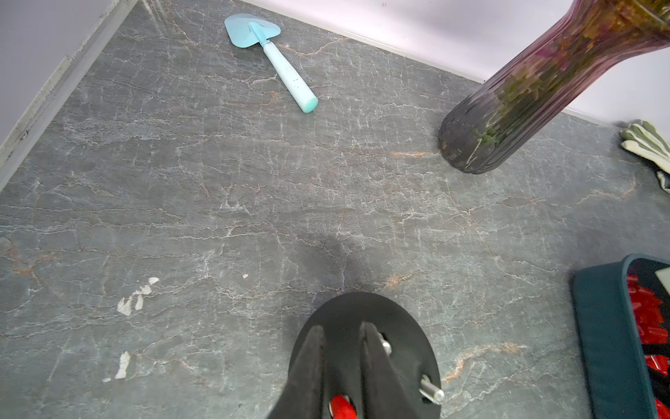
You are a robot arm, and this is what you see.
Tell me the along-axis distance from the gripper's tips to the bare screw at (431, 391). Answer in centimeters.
1.7 centimeters
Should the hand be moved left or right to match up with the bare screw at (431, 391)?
right
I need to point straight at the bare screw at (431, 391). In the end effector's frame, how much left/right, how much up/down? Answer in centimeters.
5.6 centimeters to the right and 7.0 centimeters down
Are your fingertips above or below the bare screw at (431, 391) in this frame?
above
